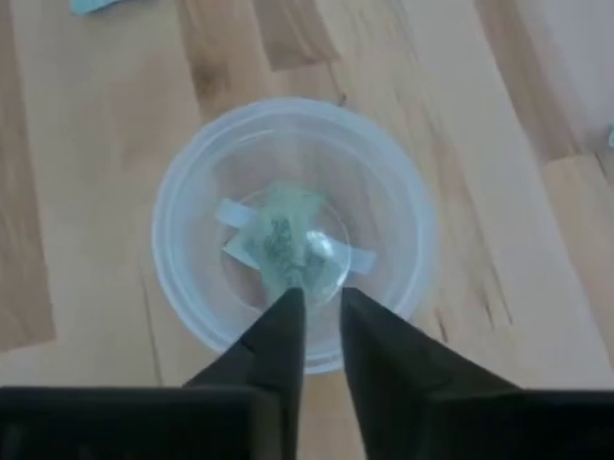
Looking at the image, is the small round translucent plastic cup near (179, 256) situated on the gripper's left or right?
left
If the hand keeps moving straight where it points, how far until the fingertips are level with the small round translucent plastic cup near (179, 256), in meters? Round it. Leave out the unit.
0.05
